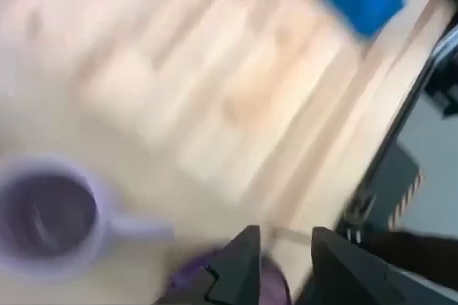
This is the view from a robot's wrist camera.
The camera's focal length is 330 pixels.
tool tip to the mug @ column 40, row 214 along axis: 12.9 centimetres
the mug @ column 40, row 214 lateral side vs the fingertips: left
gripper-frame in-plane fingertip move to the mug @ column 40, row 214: 17.9 centimetres to the left and 5.2 centimetres down
